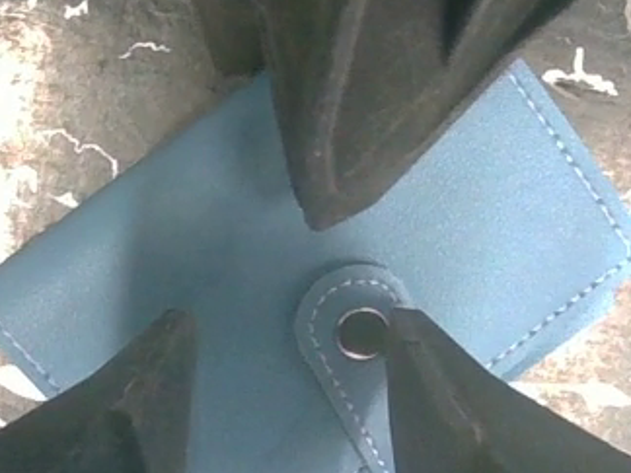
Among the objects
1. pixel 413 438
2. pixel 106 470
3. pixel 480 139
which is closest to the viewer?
pixel 106 470

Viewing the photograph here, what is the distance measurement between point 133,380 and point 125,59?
0.077 m

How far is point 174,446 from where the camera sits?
121 mm

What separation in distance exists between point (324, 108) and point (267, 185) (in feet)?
0.173

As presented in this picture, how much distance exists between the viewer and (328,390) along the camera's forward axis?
15.2cm

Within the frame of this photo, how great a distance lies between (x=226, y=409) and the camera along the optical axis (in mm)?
155

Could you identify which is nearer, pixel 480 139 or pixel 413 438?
pixel 413 438

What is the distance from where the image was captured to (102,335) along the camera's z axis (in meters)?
0.154

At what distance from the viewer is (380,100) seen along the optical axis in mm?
108

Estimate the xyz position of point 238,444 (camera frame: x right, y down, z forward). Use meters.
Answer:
(-0.014, 0.038, 0.156)

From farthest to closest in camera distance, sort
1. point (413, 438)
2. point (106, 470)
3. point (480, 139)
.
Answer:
1. point (480, 139)
2. point (413, 438)
3. point (106, 470)

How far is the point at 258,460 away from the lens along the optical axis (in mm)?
156

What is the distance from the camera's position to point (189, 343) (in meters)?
0.137

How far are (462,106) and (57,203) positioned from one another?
0.082 metres

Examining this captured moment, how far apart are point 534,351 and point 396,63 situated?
7.6 cm

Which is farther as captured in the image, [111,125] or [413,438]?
[111,125]

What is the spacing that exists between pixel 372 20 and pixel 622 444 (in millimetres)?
134

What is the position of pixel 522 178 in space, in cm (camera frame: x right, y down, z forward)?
(3.7, -1.1, 15.2)

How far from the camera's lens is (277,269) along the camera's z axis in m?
0.153

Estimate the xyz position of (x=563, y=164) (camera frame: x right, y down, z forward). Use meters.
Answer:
(0.045, -0.013, 0.153)

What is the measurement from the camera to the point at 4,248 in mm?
162

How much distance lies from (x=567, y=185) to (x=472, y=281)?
0.025m

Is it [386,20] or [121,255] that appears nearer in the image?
[386,20]
